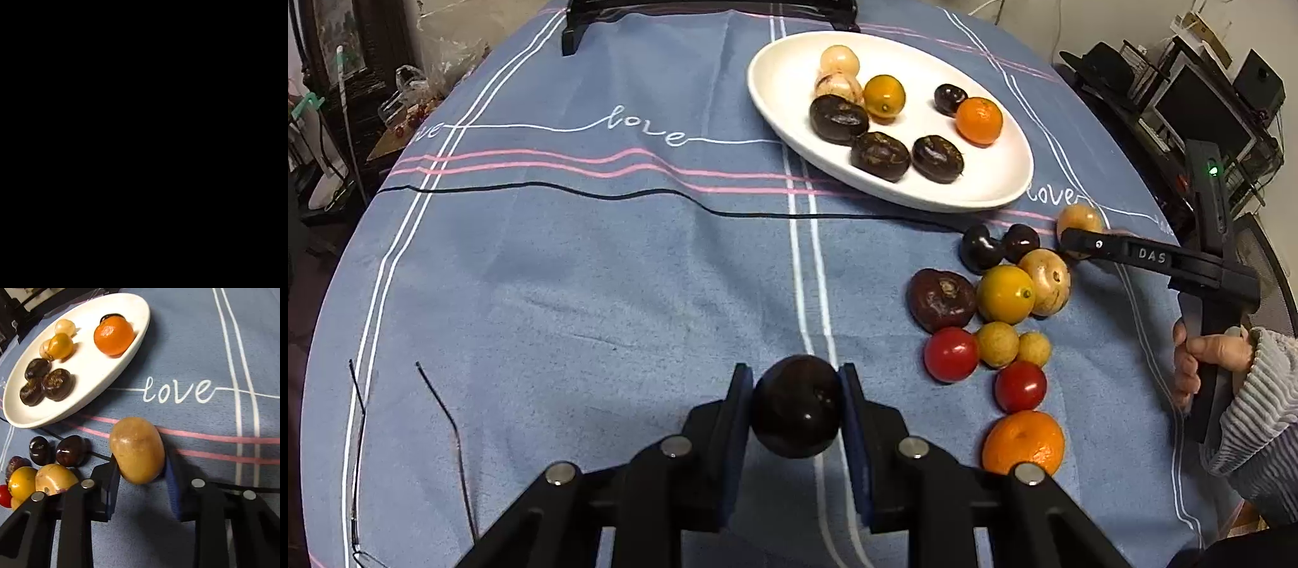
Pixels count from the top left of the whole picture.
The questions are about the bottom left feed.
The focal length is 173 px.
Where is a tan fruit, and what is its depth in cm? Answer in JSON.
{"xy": [137, 450], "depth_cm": 9.7}
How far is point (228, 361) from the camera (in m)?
0.139
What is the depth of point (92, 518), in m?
0.064
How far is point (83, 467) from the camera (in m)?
0.143
